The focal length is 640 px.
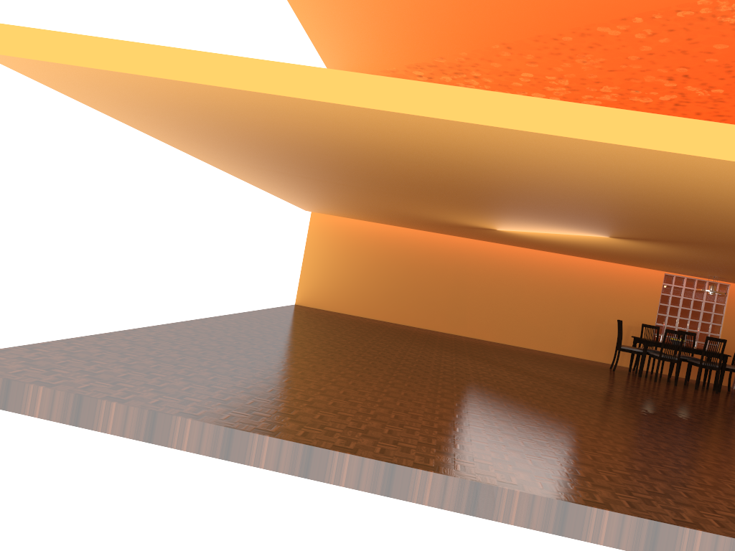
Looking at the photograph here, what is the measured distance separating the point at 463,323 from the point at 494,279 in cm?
97

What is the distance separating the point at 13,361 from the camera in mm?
3818

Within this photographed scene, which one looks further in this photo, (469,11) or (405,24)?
(405,24)

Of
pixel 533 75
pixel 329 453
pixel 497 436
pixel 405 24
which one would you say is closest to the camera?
pixel 329 453

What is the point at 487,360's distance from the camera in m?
8.29

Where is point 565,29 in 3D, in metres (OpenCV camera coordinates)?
(2.41, -2.99, 7.74)

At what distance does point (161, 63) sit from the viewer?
332cm

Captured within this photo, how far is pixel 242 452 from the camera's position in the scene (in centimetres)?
324

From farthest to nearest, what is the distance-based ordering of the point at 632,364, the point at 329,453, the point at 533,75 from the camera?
the point at 632,364, the point at 533,75, the point at 329,453

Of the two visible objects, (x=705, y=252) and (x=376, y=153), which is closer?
(x=376, y=153)

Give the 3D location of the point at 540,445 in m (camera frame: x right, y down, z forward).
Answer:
(1.11, 1.09, 4.09)

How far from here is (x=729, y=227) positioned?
15.9 ft

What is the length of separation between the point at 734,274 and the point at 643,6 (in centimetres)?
407

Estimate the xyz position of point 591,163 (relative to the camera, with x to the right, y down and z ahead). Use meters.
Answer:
(1.23, -0.62, 3.51)

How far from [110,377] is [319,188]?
388 cm

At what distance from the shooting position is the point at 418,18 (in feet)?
26.9

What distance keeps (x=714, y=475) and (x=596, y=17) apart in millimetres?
5294

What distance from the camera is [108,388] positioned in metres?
3.60

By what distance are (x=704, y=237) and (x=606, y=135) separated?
3.26 meters

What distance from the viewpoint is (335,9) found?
8390mm

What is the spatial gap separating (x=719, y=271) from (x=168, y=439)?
807 cm

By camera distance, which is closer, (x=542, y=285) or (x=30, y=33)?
(x=30, y=33)

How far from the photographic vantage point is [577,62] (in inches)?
343
